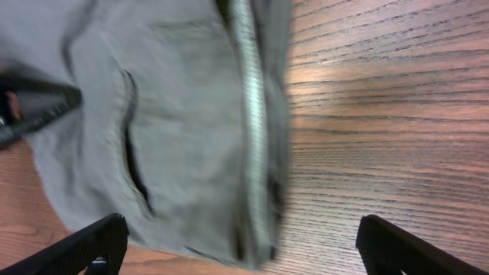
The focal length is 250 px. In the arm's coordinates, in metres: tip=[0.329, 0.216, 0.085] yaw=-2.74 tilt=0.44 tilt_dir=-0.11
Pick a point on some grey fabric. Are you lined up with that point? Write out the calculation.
Grey fabric: pixel (145, 53)
Spot straight below the gripper: (292, 159)
Gap right in the picture ≈ -0.131 m
Gap up in the picture ≈ 0.077 m
Picture right, in the arm's axes = (cos(yaw), sin(yaw)) = (cos(-2.74), sin(-2.74)) = (-0.920, -0.391)
Picture up, in the arm's axes = (-sin(yaw), cos(yaw)) = (0.391, -0.920)
Move = gap right × picture right + gap up × picture up = -0.131 × (-0.920, -0.391) + 0.077 × (0.391, -0.920) = (0.151, -0.020) m
Goal = tip + move = (0.329, 0.216) + (0.151, -0.020) = (0.480, 0.196) m
Length of the move = √(0.151² + (-0.020)²) = 0.152 m
Lined up (within 0.02 m)? 0.152 ≥ 0.02, so no
